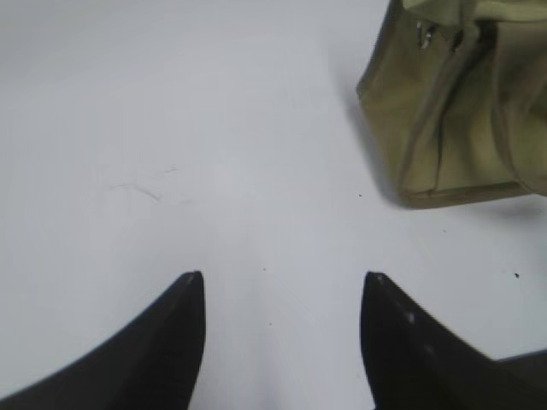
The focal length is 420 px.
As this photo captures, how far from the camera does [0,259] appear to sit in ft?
1.275

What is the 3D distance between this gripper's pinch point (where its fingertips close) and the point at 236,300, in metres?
0.251

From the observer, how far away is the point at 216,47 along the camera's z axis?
567mm

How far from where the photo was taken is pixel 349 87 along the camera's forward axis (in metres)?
0.517

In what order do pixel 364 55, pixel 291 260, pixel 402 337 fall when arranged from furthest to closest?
1. pixel 364 55
2. pixel 291 260
3. pixel 402 337

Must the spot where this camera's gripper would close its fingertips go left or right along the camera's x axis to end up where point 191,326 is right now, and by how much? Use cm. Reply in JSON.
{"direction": "left", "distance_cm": 2.3}

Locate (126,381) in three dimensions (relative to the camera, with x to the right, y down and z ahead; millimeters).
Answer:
(-23, 30, 68)

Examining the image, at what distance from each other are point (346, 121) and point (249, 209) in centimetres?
16.0

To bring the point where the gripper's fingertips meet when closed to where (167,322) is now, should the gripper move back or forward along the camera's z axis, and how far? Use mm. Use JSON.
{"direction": "back", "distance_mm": 32}

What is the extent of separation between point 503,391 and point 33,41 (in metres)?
0.671

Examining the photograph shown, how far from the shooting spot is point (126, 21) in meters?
0.603

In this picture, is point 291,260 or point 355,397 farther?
point 291,260

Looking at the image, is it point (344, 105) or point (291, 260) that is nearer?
point (291, 260)

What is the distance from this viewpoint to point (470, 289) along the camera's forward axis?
36.4cm

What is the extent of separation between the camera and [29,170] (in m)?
0.448

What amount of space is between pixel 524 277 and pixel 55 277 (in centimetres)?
41.3

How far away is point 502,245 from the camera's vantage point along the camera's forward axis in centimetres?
38.8

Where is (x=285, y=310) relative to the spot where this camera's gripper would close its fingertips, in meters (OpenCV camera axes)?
(0.007, 0.066, 0.236)

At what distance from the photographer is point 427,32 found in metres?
0.337

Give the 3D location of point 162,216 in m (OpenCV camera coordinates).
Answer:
(-0.108, 0.025, 0.412)

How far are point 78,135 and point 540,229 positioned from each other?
0.486m

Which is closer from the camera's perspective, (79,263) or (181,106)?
(79,263)

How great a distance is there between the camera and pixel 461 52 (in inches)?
11.50

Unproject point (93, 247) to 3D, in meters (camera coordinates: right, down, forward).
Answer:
(-0.168, 0.052, 0.394)

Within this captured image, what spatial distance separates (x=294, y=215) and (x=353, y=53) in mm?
265

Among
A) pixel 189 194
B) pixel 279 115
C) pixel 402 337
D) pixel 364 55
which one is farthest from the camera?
pixel 364 55

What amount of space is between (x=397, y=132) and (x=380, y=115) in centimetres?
4.2
